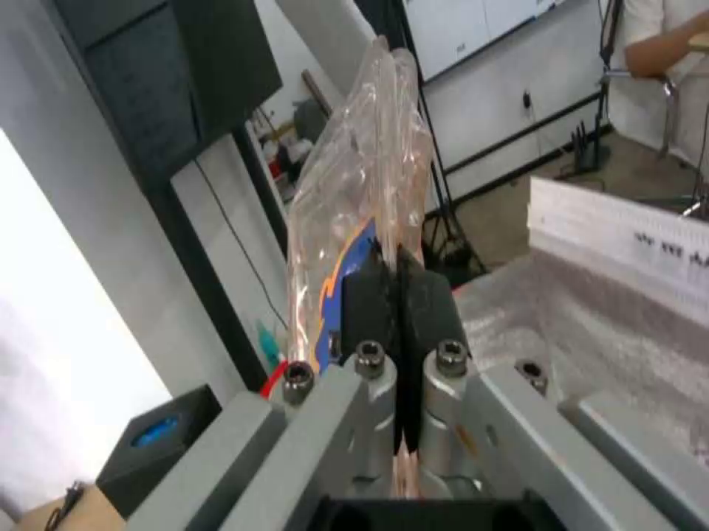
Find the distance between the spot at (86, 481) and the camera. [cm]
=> ~86.5 cm
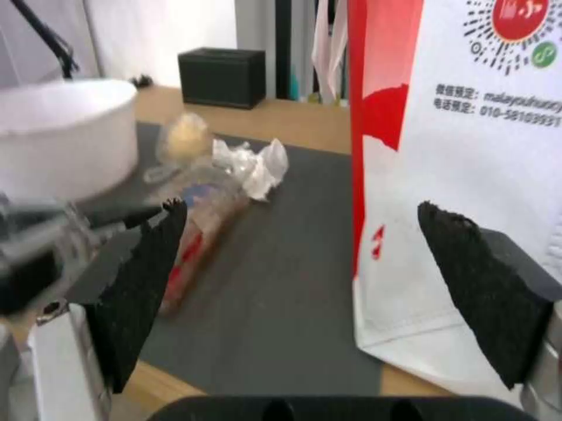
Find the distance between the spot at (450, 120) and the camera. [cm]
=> ~17.0 cm
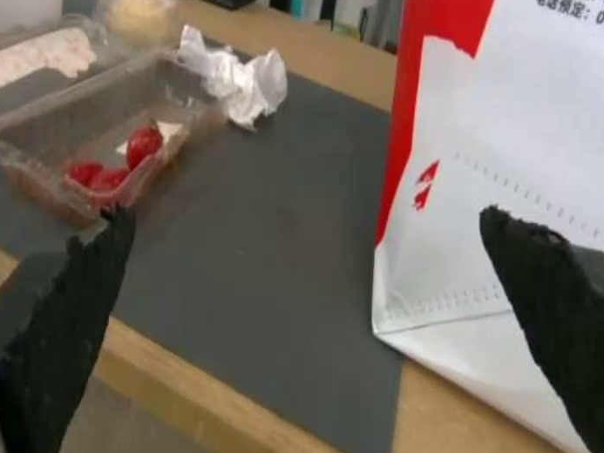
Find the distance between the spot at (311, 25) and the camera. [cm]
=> ~76.6 cm
